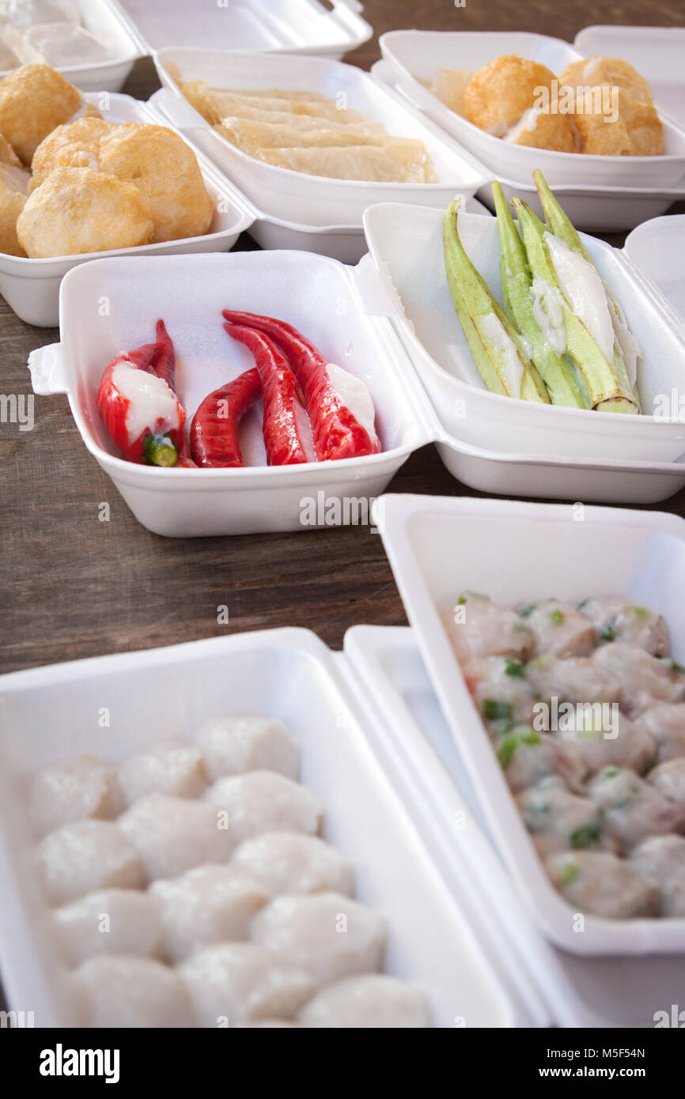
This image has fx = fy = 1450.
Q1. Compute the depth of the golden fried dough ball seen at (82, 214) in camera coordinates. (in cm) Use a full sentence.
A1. From the viewpoint of this photo, the golden fried dough ball seen at (82, 214) is 61.4 cm away.

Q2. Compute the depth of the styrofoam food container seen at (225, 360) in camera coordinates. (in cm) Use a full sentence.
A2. From the viewpoint of this photo, the styrofoam food container seen at (225, 360) is 62.1 cm away.

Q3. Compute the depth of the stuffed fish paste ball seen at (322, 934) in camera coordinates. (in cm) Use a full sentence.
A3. From the viewpoint of this photo, the stuffed fish paste ball seen at (322, 934) is 41.6 cm away.

